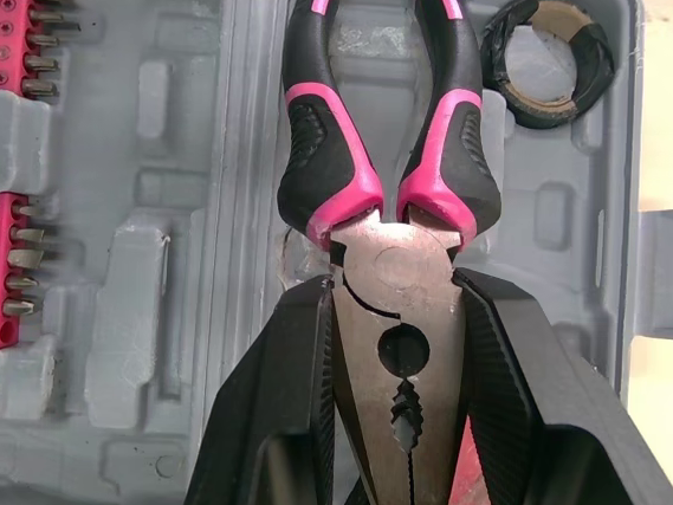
Input: So how far away from us is the open tool case seen at column 144, row 280 in this picture in centimeters?
Output: 14.1
Input: Order the pink-and-black pliers seen at column 439, row 185 and the tape roll seen at column 593, row 50 by distance to the camera: which is closest?
Output: pink-and-black pliers
Input: Can you tell how far point column 108, row 434 is from the camera in centimeters?
Output: 15.4
Input: What's the z-distance of point column 515, row 182 from the camera in centimeters?
Output: 15.9
Input: Let me know the depth of point column 671, row 214. Give it in centimeters.
Output: 13.9
Input: what is distance of point column 225, row 191 to the camera
Give it in centimeters.
Output: 14.0
Input: If I'm looking through this camera, how far away is point column 280, row 124 in centimeters?
Output: 14.2
Input: Next, the distance between point column 280, row 124 and the pink-and-black pliers seen at column 439, row 185. Give it in centimeters.
Output: 6.8
